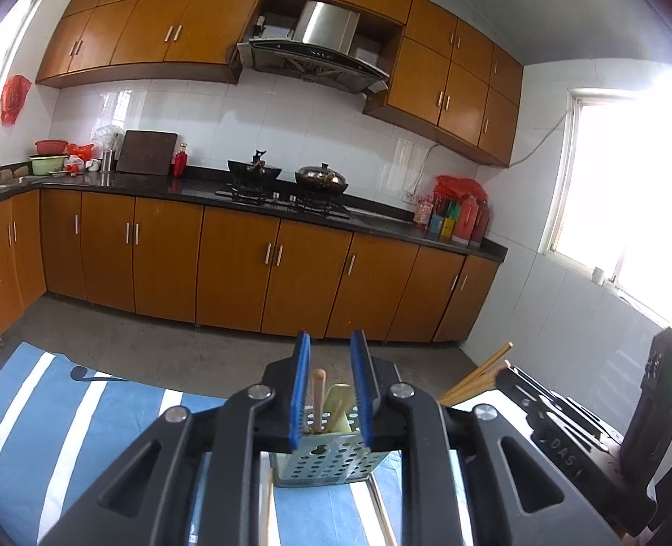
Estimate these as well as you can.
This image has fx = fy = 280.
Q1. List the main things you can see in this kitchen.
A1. There are brown cabinets, a dark countertop, a stove with two pans, a range hood, a window, bottles, bowls, a striped cloth or sheet, a utensil basket and a black gripper.

Q2. Find the real distance, not the image one, between the flat pale-green utensil @ x=341, y=401 and the surface at x=160, y=139. Measure in m.
A2. 1.89m.

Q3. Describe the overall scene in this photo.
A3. This is a kitchen with brown cabinets, a dark countertop and white tiled walls, with bright light coming through a window on the right. In the foreground, a black gripper with blue-lined fingers is over a blue and white striped surface, with a perforated basket of utensils just beyond its fingertips. Part of another black robotic device is visible on the right.

Q4. Determine whether the surface at x=420, y=296 is positioned farther from the camera than the flat pale-green utensil @ x=341, y=401. Reply YES or NO.
A4. YES.

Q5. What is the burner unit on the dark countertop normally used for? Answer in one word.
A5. Cooking

Q6. What's the distance to the surface at x=245, y=382 from the camera position (m)?
A6. 1.20m.

